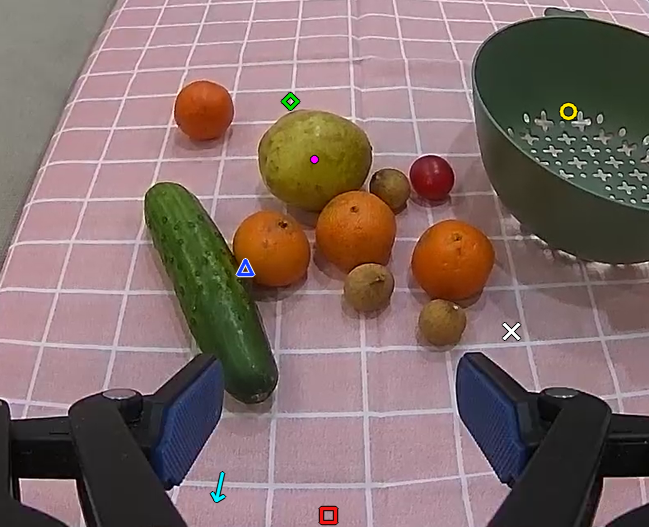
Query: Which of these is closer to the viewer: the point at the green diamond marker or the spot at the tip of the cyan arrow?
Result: The spot at the tip of the cyan arrow
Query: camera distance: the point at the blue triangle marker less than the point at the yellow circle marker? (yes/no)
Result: Yes
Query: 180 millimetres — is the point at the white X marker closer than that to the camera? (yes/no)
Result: No
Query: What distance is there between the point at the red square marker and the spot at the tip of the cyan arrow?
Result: 54 millimetres
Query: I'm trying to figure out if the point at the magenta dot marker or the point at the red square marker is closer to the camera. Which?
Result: The point at the red square marker
